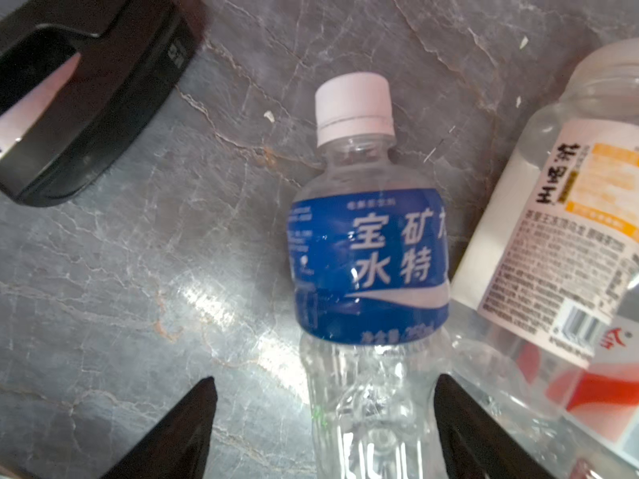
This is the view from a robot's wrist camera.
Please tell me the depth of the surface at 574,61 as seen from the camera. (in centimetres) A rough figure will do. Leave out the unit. 15
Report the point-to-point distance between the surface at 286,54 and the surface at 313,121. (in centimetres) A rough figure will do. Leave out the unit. 3
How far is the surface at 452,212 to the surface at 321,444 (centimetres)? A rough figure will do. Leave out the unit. 14
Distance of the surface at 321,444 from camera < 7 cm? no
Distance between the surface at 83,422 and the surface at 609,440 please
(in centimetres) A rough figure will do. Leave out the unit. 25
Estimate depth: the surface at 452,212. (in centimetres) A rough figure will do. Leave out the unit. 15
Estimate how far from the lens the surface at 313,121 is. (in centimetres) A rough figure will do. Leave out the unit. 14
